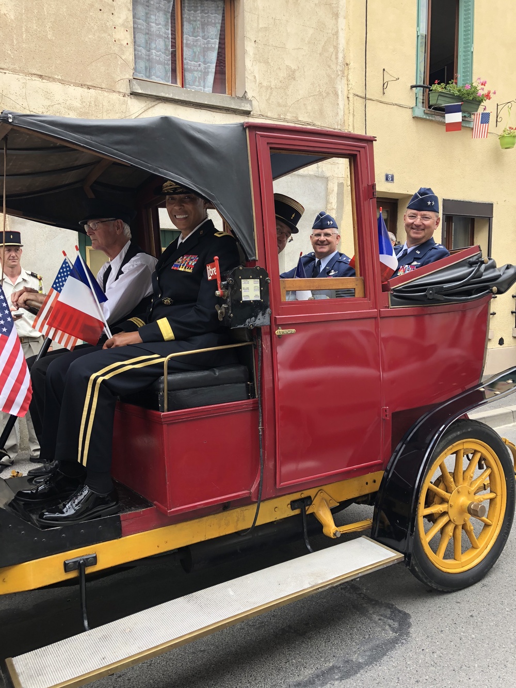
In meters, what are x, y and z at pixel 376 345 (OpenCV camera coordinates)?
(0.61, 0.01, 2.92)

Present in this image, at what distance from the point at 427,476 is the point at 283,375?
3.22 ft

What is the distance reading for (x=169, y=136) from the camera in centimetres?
230

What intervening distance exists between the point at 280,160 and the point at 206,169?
0.66 metres

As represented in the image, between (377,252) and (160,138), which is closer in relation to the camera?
(160,138)

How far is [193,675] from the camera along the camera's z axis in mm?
2512

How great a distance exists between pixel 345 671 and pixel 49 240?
511 centimetres

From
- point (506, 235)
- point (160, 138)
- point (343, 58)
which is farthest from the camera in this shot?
point (506, 235)

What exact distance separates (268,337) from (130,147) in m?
0.98

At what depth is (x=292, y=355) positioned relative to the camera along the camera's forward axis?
263 centimetres

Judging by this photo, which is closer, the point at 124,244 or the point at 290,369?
the point at 290,369

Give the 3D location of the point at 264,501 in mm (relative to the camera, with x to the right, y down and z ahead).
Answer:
(31, 751, 2709)

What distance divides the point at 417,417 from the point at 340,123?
20.0 ft

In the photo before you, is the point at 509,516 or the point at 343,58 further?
the point at 343,58

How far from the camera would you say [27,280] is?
17.9 feet

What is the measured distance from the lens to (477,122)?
29.9ft

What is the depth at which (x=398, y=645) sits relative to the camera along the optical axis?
2.67m

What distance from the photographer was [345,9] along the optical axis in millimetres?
7973

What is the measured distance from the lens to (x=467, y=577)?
124 inches

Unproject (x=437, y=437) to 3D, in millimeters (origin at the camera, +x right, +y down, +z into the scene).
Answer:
(926, 484, 2934)

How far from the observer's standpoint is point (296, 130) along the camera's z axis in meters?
2.64

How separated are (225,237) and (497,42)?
923 cm

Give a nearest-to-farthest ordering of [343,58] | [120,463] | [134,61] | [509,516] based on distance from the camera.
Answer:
[120,463], [509,516], [134,61], [343,58]
